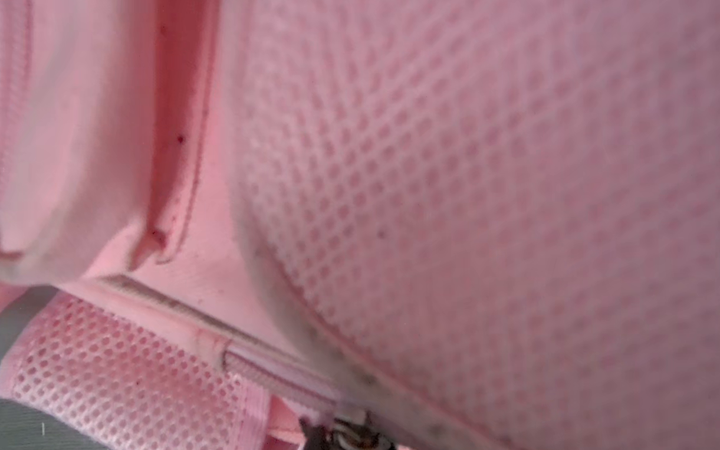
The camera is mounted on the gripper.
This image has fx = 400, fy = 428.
the surface at 55,319 camera distance (centimeters): 11.1
depth to the surface at 92,390 (centimeters): 10.9
farthest of the surface at 19,332 and the surface at 2,29: surface at 19,332
distance the surface at 92,390 to the surface at 13,358 (centimeters): 2.2
the surface at 181,390 distance from viewpoint (centimeters): 10.9
distance from camera to the surface at 28,383 (centimeters): 10.7
